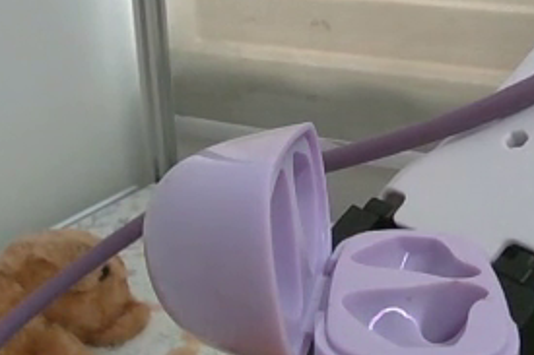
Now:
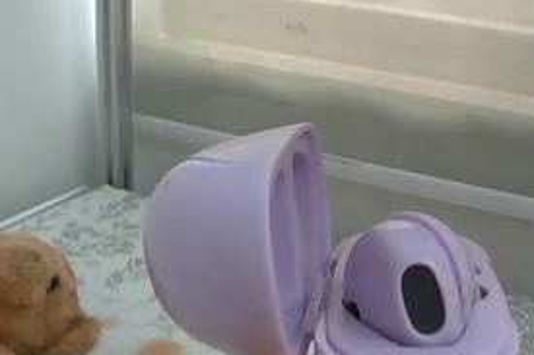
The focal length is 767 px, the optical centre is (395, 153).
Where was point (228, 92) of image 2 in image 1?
[261, 89]
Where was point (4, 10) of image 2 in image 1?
[50, 26]
